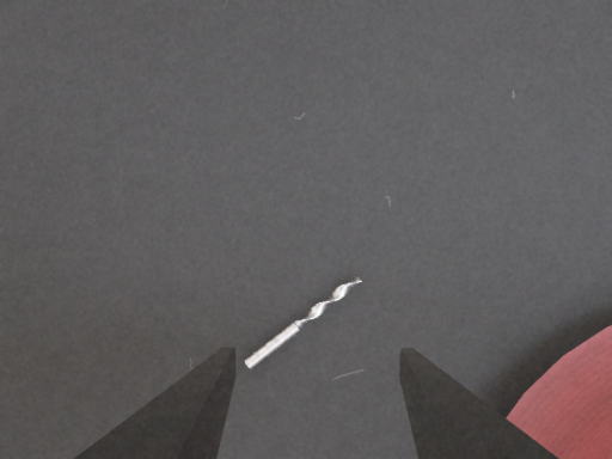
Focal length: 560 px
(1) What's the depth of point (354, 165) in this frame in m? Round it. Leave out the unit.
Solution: 0.25
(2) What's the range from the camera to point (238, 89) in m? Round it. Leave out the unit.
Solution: 0.25
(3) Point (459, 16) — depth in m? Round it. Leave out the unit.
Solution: 0.26
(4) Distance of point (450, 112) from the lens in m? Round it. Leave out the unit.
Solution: 0.25
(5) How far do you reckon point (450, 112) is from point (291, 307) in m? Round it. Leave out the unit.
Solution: 0.11
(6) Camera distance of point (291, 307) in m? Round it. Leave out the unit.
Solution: 0.24
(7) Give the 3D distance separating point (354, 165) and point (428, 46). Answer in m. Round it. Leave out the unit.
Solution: 0.07
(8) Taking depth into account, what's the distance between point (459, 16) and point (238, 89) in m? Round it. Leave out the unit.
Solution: 0.11
